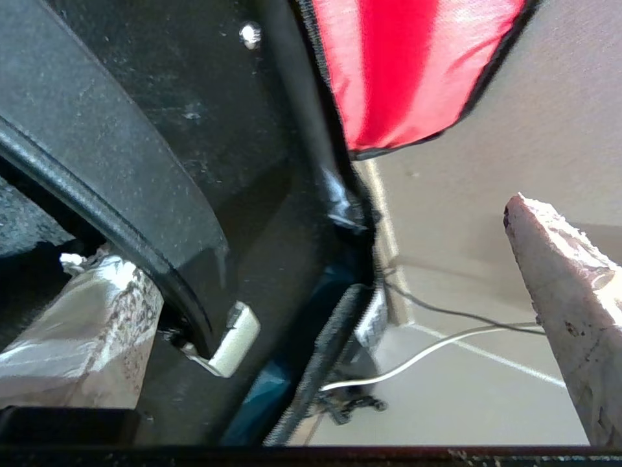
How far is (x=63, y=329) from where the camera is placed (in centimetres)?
7.4

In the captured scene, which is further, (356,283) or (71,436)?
(356,283)

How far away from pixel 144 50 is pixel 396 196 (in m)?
0.342

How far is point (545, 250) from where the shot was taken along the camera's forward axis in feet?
0.309

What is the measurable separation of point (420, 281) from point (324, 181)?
15.95 inches

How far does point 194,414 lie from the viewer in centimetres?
16.5

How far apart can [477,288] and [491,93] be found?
0.956ft

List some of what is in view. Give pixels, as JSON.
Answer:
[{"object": "handle", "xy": [91, 188]}]

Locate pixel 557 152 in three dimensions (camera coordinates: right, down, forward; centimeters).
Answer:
(17.4, -5.7, 29.2)

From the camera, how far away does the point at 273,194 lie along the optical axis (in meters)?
0.175

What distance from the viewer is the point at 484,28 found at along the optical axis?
23.0 centimetres

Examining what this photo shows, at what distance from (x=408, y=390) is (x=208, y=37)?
65.4 cm

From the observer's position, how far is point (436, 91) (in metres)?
0.261

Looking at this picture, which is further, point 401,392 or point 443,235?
point 401,392

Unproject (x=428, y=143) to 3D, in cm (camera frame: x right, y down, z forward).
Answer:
(9.9, -7.5, 34.9)

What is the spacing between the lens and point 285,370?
202 millimetres

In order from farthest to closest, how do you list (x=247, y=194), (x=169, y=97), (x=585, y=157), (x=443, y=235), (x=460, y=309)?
(x=460, y=309)
(x=443, y=235)
(x=585, y=157)
(x=247, y=194)
(x=169, y=97)

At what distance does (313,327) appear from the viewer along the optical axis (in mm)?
213
